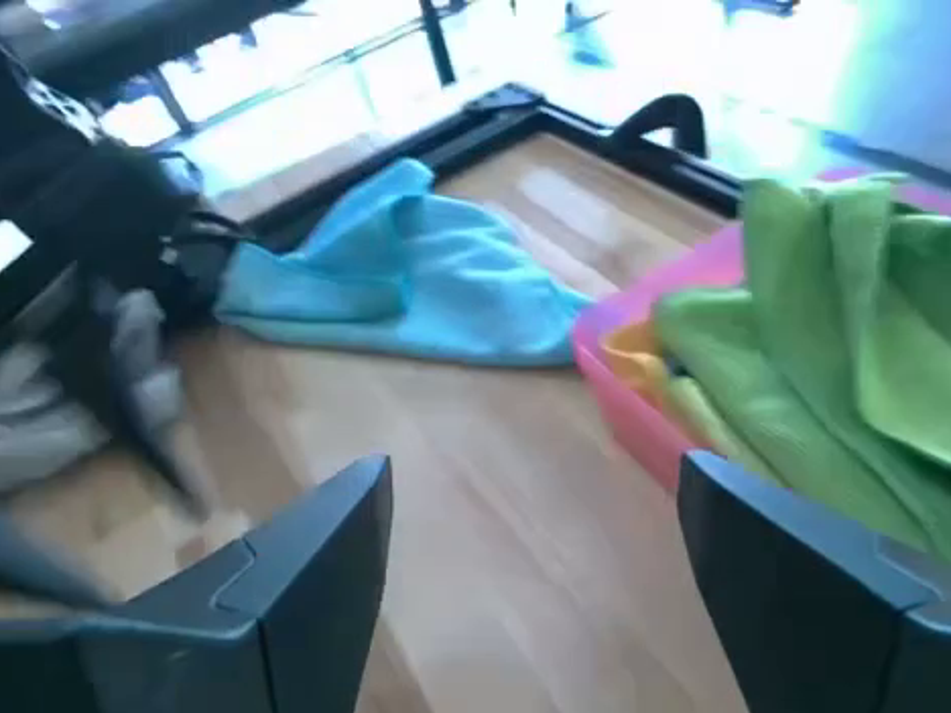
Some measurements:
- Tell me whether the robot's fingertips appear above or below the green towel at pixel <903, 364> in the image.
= below
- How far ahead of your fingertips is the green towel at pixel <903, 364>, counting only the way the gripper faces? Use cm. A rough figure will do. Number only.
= 14
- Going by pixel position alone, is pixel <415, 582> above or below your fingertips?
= below
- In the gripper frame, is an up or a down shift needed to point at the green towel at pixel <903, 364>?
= down
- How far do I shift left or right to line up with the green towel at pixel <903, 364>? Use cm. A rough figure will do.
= right 15
